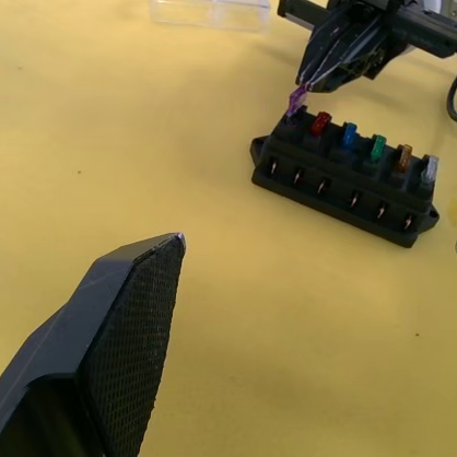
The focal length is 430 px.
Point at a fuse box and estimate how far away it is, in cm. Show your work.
Pixel: (346, 173)
Edge pixels: (330, 215), (363, 137)
Span in pixels = sqrt((363 - 330)^2 + (215 - 137)^2) = 85 px
Real span: about 4.8 cm
Depth = focal length * real span / span in pixels = 430 * 4.8 / 85 = 24.3 cm
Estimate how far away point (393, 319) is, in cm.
20.3
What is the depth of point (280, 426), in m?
0.161
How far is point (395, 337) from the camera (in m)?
0.197
